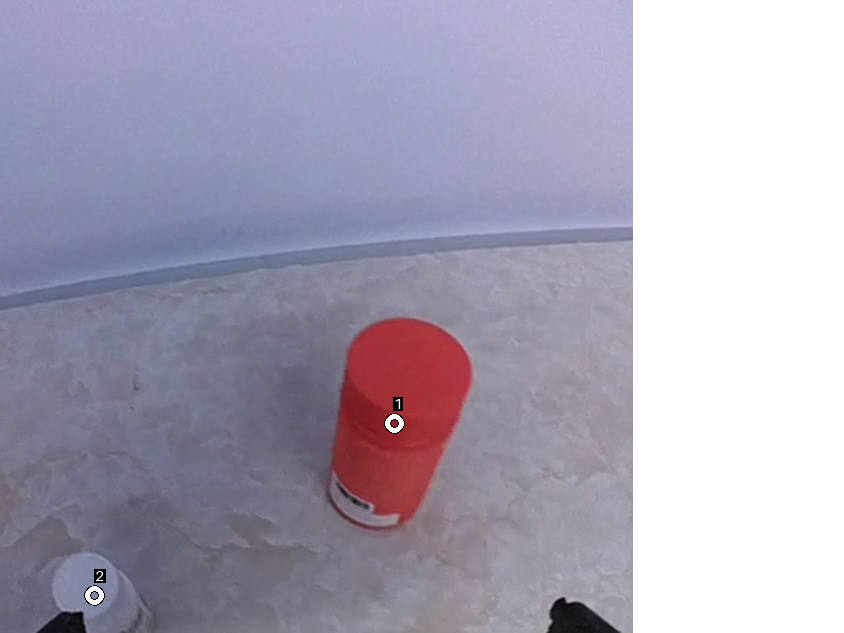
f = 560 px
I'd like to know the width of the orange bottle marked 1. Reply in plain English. From the image, the width of the orange bottle marked 1 is estimated at 4.8 cm.
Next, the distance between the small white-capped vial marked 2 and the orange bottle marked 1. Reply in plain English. Between the small white-capped vial marked 2 and the orange bottle marked 1, the distance is 13.8 cm.
